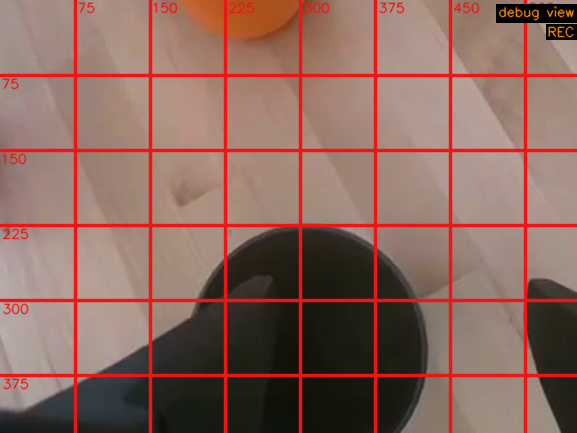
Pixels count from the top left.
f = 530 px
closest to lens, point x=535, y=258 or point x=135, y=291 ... Point x=535, y=258
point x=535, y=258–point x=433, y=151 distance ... 7.8 centimeters
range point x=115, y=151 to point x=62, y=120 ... 4.6 centimeters
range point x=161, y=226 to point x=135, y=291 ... 4.1 centimeters
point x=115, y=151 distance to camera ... 34.2 centimeters
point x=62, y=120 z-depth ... 35.8 centimeters
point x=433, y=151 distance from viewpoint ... 28.1 centimeters
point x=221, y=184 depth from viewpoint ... 31.7 centimeters
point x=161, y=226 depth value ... 32.4 centimeters
